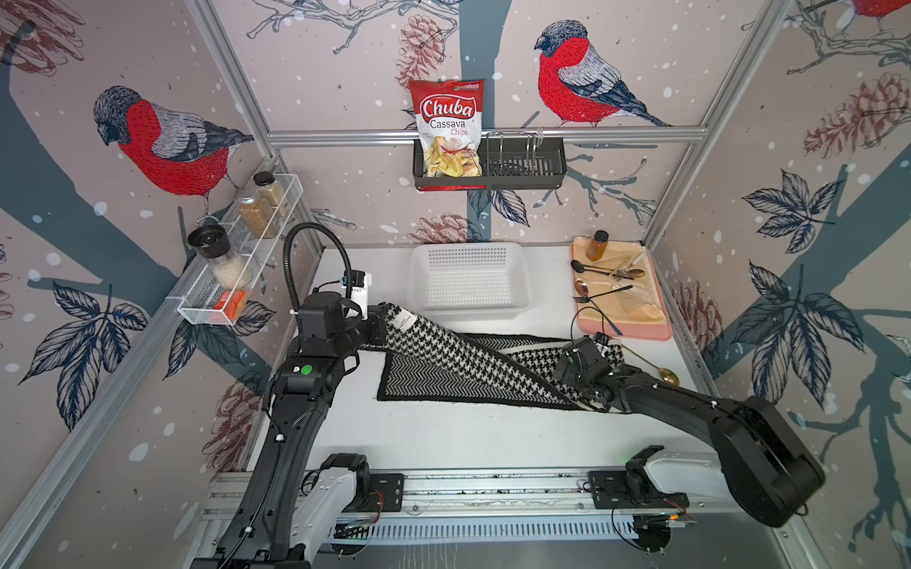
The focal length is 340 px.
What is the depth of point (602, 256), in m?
1.184
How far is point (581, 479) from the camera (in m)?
0.780
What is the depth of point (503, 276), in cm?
114.3
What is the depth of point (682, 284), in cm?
109.7
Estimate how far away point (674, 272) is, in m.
1.136
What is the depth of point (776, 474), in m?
0.418
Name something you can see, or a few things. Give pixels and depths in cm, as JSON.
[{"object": "copper spoon on tray", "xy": [580, 286], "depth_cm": 108.1}, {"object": "amber bottle on tray", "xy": [596, 248], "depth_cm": 114.6}, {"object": "iridescent spoon on tray", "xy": [632, 271], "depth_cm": 113.3}, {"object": "beige cutting board", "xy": [622, 284], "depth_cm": 111.3}, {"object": "black spoon on tray", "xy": [576, 266], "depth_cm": 115.0}]
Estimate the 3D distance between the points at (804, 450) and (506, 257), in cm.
78.8
